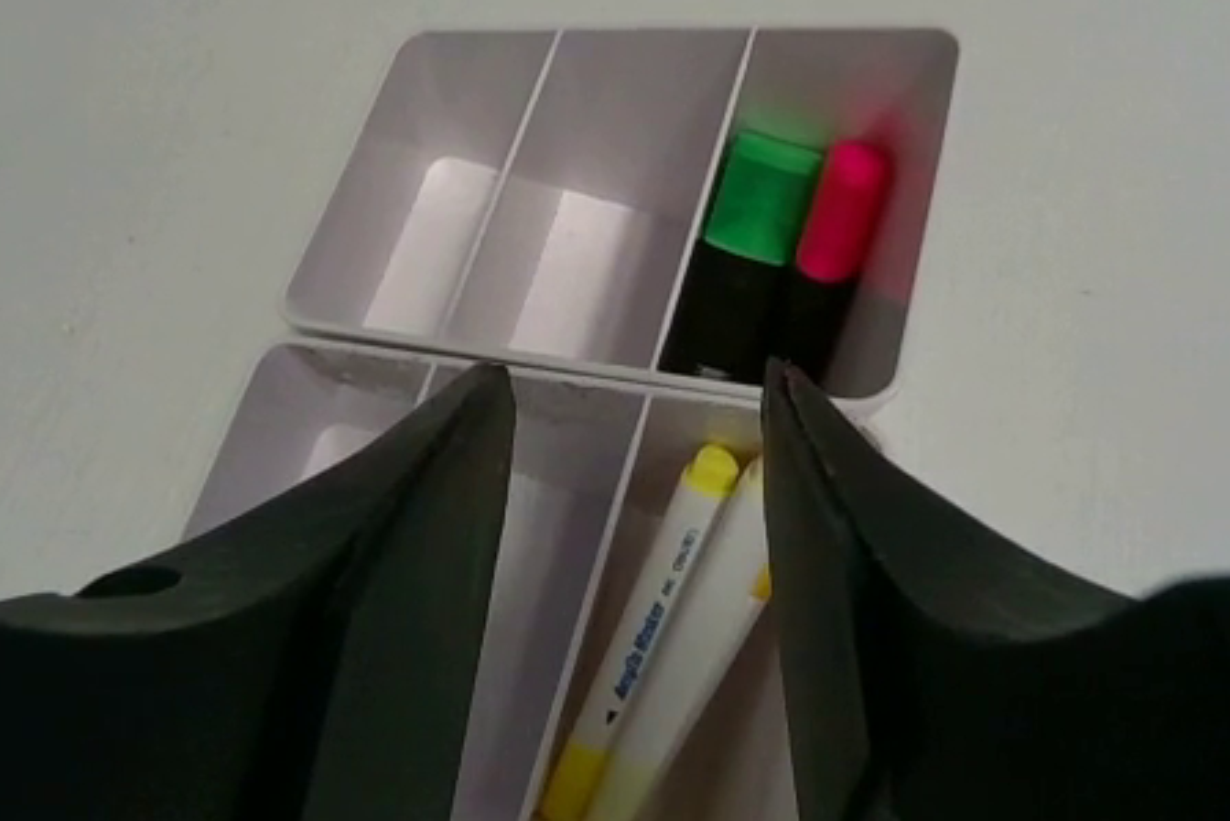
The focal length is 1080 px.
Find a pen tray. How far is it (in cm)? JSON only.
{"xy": [580, 201], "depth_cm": 36.5}
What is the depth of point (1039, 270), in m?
0.374
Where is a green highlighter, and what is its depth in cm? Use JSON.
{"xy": [720, 330], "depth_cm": 29.9}
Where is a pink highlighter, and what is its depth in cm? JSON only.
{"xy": [849, 201], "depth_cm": 27.7}
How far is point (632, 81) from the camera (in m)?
0.298
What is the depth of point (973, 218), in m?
0.380
